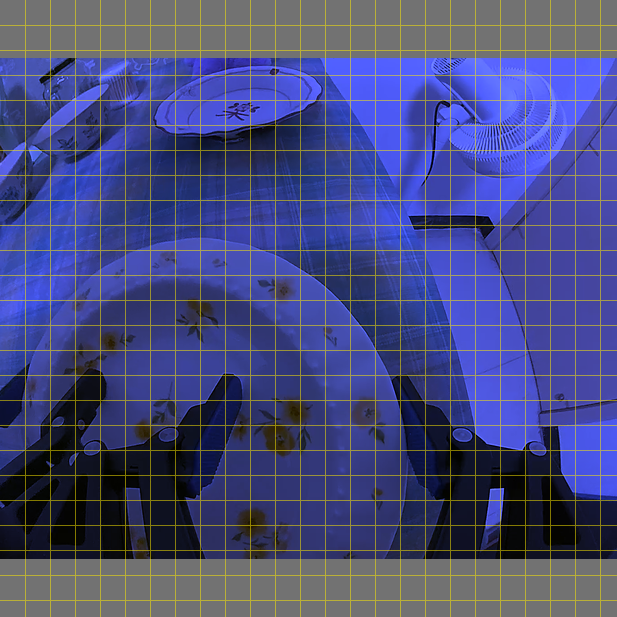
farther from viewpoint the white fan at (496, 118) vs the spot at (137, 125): The white fan at (496, 118)
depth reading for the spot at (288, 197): 20 centimetres
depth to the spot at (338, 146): 23 centimetres
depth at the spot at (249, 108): 24 centimetres
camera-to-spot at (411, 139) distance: 62 centimetres
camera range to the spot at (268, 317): 11 centimetres
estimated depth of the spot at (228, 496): 10 centimetres
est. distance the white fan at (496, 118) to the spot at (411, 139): 32 centimetres
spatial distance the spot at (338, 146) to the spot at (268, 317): 20 centimetres
